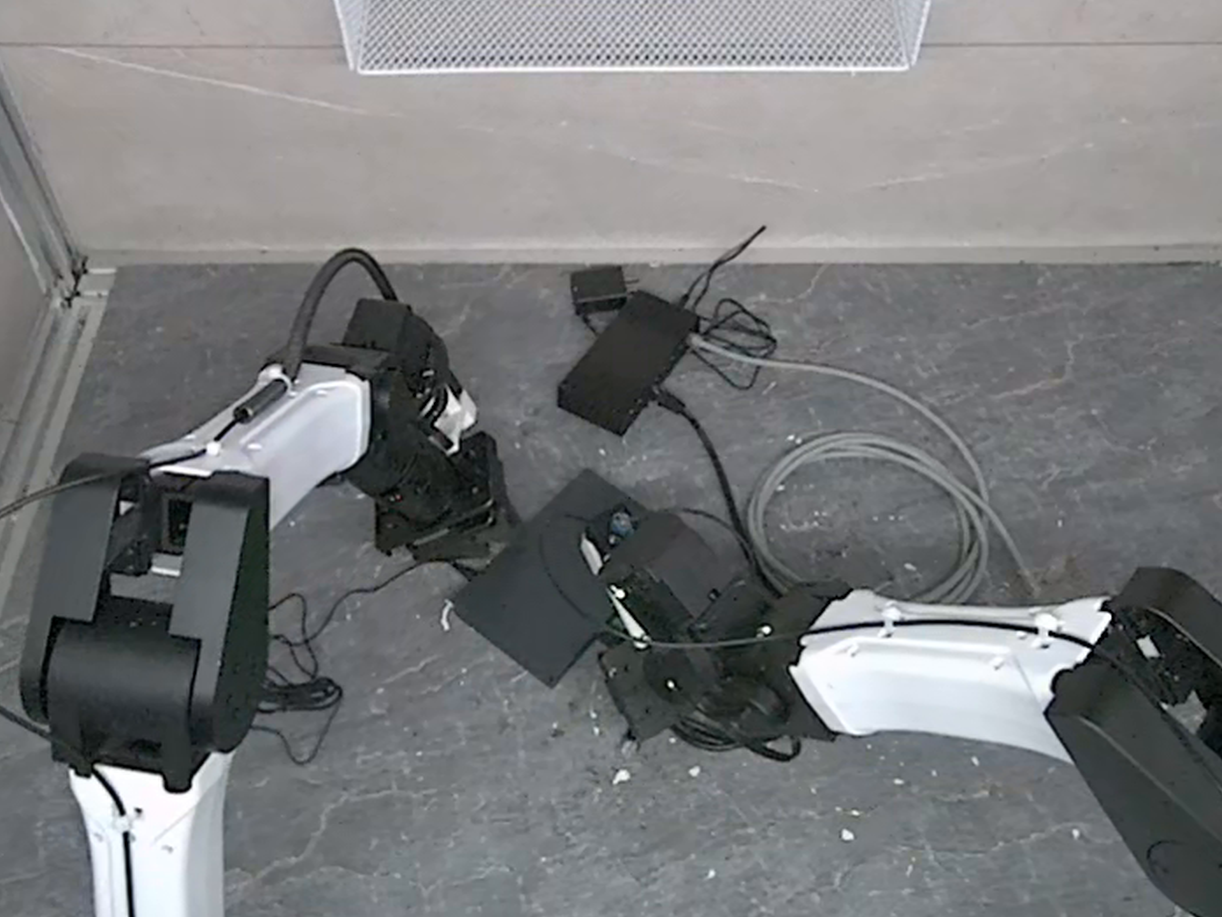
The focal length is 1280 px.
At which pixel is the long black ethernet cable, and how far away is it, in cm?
(659, 392), 112.2 cm
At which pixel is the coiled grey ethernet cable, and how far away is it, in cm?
(973, 498), 104.4 cm
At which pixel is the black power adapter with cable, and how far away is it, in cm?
(597, 290), 120.0 cm
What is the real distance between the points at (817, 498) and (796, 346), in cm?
16.4
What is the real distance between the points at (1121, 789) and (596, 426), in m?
0.650
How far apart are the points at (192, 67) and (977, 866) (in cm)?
88.7
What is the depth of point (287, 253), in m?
1.265
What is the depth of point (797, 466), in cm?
106.9
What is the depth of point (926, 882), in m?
0.861
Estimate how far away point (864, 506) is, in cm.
105.4
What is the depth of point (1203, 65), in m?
1.115
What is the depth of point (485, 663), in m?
0.969
